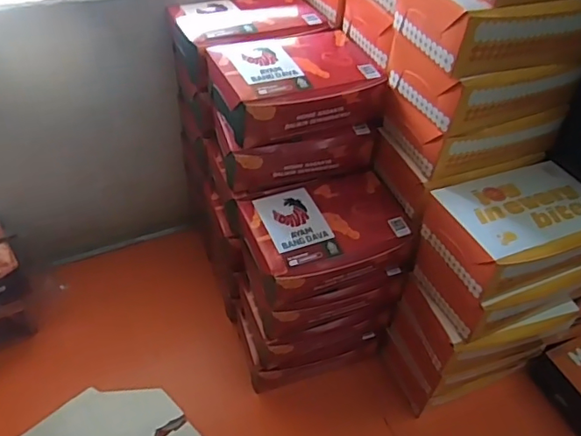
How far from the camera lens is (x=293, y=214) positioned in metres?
0.593

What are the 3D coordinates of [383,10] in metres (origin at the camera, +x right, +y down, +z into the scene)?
(0.100, -0.223, 0.558)

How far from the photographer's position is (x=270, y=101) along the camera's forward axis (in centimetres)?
53.4

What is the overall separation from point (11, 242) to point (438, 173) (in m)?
0.570

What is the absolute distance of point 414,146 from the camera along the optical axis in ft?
1.874

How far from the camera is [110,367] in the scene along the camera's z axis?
0.808m

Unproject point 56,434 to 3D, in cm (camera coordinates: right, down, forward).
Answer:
(-27.6, 25.7, 65.8)

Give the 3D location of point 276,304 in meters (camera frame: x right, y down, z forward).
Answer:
(-0.014, 0.093, 0.574)

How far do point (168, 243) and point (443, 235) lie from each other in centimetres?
47.0

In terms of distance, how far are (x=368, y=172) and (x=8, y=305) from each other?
0.500 m

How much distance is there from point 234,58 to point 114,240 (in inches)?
19.99

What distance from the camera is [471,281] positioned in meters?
0.514

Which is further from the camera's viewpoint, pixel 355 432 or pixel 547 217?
pixel 355 432

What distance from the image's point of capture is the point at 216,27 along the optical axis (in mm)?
628

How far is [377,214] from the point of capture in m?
0.604

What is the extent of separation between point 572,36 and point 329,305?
387mm

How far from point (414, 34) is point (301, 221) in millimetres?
228

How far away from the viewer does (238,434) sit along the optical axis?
784mm

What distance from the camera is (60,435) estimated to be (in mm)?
657

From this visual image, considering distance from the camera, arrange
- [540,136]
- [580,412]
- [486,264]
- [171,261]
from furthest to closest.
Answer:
[171,261], [580,412], [540,136], [486,264]

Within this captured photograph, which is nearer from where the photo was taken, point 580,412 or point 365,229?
point 365,229

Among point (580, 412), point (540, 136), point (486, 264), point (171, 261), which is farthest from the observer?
point (171, 261)

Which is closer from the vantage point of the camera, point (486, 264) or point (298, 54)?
point (486, 264)
